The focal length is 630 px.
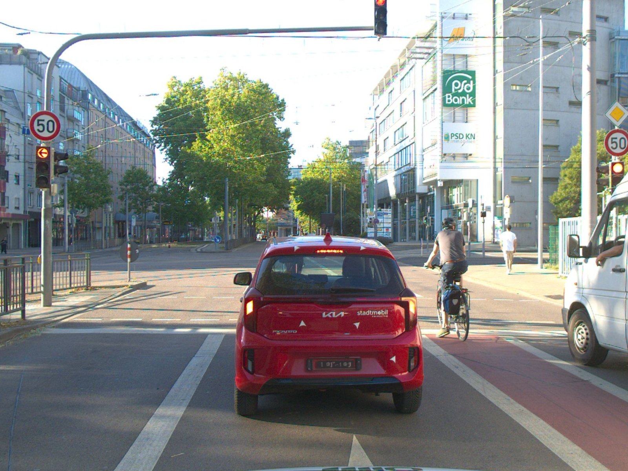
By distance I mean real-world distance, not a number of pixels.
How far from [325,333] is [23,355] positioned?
4847 mm

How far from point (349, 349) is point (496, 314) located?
8.02 m

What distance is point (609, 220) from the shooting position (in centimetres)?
736

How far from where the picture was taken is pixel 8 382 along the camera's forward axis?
668 centimetres

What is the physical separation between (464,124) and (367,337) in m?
63.9

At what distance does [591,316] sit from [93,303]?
10134 millimetres

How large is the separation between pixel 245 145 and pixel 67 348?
5604 cm

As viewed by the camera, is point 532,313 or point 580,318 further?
point 532,313

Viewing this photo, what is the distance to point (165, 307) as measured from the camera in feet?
43.1

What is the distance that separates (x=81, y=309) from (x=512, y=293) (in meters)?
11.0

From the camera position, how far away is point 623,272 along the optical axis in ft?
22.8

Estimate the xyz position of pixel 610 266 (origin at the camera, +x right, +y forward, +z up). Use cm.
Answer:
(343, 719, -34)

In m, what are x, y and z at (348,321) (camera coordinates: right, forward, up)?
(0.28, 5.07, -0.66)

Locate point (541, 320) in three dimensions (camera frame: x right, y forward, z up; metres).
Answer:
(4.29, 11.78, -1.52)

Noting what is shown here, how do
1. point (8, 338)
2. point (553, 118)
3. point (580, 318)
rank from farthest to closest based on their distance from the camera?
point (553, 118) → point (8, 338) → point (580, 318)

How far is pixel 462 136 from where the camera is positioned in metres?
66.0

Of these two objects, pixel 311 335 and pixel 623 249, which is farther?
pixel 623 249

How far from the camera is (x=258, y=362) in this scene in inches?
200

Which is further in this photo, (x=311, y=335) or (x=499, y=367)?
(x=499, y=367)

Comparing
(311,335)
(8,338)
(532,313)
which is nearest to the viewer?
(311,335)

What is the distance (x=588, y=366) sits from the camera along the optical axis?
759 cm

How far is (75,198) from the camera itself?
205 feet

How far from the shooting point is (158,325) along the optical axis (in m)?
10.6
